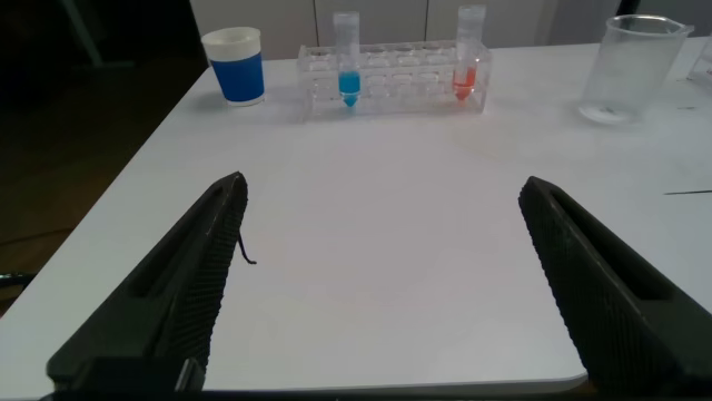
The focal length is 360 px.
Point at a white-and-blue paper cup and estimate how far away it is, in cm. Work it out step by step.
Position in the image: (230, 43)
Endpoints: (230, 27), (236, 105)
Size in the image = √((236 − 230)² + (105 − 27)²) = 78 px
Actual size ≈ 10.6 cm
Depth = focal length × actual size / size in the image = 360 × 10.6 / 78 = 48.9 cm
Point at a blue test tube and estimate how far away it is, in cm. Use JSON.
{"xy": [345, 18], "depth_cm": 41.7}
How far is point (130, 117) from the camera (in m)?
2.183
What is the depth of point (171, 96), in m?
2.393
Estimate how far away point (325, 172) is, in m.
0.386
